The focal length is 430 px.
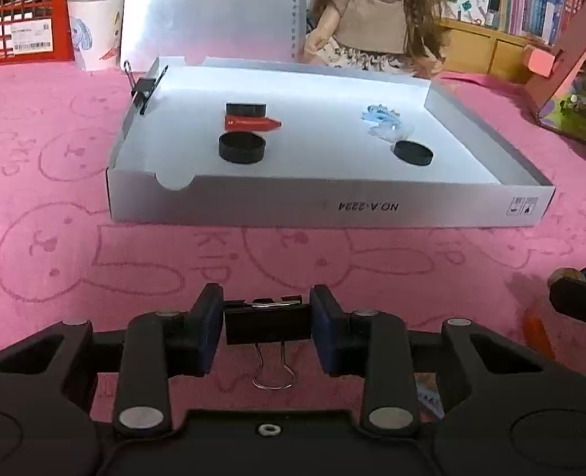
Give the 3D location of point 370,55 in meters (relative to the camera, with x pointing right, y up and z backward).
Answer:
(0.103, 0.233, -0.509)

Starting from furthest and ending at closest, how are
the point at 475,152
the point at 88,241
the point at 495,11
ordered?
the point at 495,11
the point at 475,152
the point at 88,241

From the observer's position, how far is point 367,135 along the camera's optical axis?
14.42 inches

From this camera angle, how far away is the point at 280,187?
23.0 centimetres

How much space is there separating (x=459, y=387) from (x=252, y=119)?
29.6 cm

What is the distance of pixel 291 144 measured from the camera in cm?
33.2

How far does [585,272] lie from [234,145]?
0.249m

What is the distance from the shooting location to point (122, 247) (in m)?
0.216

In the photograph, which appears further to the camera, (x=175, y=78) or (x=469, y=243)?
(x=175, y=78)

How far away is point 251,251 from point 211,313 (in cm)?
12.0

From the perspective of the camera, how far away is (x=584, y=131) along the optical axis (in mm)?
480

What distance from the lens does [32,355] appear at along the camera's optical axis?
0.249 feet

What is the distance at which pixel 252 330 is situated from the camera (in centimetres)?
13.1

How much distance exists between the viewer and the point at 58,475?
0.045 metres

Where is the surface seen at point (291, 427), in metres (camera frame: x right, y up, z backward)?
(0.000, -0.030, -0.062)

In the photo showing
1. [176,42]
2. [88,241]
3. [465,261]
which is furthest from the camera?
[176,42]

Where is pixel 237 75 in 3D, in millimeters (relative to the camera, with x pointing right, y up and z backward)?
(-55, 163, -404)

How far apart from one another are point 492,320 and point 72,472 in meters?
0.217

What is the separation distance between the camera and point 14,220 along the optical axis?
0.702ft

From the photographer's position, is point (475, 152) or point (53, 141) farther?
point (475, 152)

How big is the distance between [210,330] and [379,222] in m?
0.174

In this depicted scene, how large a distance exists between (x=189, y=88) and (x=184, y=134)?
0.352 ft

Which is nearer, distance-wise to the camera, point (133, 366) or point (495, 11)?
point (133, 366)
